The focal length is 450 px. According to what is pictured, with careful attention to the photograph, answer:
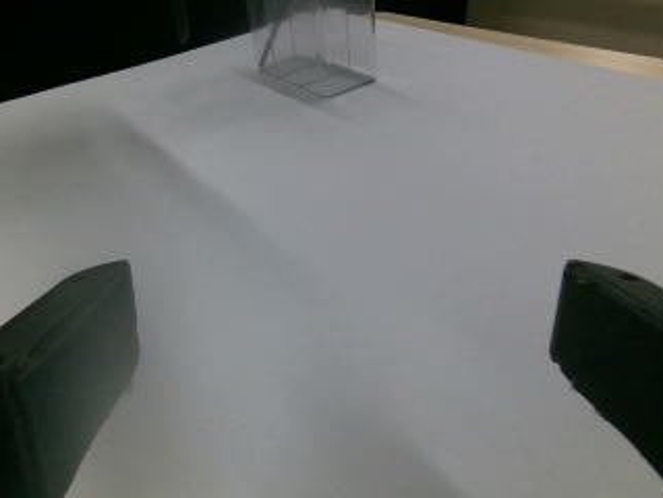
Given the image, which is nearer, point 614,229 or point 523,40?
point 614,229

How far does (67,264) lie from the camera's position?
0.810 ft

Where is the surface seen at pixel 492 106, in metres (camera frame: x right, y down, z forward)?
(0.120, -0.107, 0.345)

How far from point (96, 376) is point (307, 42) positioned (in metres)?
0.357

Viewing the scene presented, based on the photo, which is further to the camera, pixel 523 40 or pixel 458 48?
pixel 523 40

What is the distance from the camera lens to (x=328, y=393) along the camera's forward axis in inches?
6.71

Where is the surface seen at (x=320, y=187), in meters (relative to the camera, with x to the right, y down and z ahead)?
(-0.008, -0.038, 0.281)

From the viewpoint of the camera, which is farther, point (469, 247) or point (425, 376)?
point (469, 247)

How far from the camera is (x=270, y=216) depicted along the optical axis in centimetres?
26.2

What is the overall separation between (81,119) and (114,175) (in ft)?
0.486

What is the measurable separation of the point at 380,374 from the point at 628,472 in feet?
0.265

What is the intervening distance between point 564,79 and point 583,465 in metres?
0.320

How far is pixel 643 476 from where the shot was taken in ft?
0.456

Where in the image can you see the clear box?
(315, 48)

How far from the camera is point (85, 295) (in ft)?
0.220

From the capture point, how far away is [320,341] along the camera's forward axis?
0.190 metres

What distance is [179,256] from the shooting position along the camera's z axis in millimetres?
243

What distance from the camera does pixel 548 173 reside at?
26.9cm
